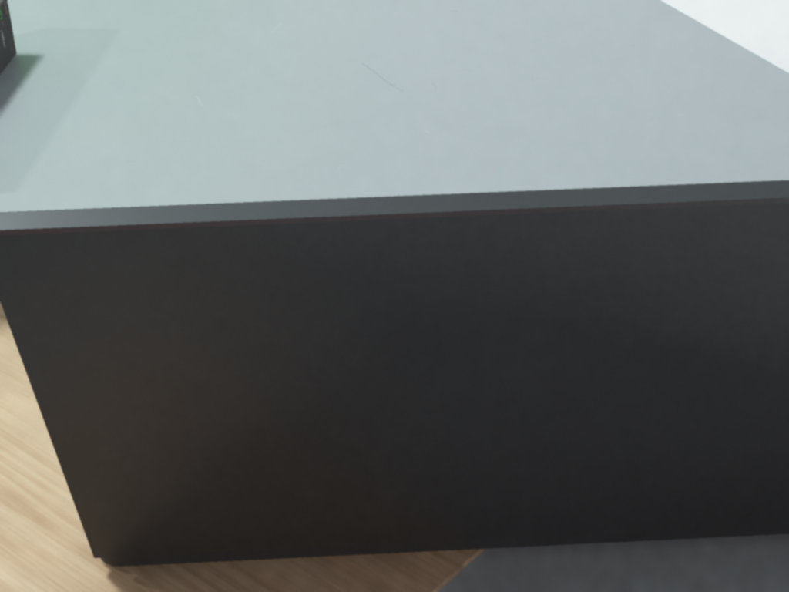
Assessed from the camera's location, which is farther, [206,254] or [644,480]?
[644,480]

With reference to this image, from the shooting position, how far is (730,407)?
1.551 feet

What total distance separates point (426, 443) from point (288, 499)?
0.190 feet

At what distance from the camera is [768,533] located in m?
0.546

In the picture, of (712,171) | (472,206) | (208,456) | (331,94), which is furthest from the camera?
(331,94)

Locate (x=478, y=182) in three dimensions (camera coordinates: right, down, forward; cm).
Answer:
(4.5, -6.1, 78.8)

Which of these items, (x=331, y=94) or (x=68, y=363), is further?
(x=331, y=94)

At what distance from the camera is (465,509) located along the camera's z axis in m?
0.519

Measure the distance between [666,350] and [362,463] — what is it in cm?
11.1

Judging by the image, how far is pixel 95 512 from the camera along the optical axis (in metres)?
0.506

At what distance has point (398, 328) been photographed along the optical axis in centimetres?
42.7

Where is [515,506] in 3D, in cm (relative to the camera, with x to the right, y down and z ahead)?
(4.3, 7.4, 51.9)

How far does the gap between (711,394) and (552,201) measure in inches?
4.41

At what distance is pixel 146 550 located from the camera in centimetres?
53.1

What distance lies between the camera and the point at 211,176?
2.622ft

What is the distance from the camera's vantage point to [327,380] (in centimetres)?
44.7

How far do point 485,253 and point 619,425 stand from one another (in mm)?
106
